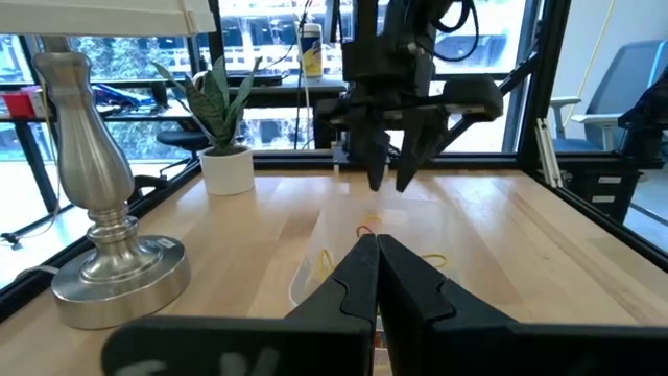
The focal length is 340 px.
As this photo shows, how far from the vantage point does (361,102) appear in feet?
1.142

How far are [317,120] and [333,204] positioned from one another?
0.230m

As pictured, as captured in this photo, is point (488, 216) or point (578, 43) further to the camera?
point (578, 43)

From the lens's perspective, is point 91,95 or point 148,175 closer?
point 91,95

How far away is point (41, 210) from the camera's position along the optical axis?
9.568 ft

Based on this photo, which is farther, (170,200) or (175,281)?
(170,200)

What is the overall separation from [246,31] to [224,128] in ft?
8.710

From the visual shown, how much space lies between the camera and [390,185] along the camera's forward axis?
675 millimetres

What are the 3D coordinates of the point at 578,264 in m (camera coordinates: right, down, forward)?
(0.295, 0.089, 0.408)

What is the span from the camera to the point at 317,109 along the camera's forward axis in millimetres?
384

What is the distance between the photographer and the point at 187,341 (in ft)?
0.115

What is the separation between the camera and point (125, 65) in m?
2.677

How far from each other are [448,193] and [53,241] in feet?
9.797

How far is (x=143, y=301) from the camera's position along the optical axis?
1.091ft

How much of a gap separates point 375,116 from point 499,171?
502 millimetres

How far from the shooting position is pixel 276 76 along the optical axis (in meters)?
1.291

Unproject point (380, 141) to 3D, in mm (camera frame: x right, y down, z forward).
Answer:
(46, -53, 356)

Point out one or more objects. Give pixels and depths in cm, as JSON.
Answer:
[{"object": "bin", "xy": [395, 221], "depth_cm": 52.6}]
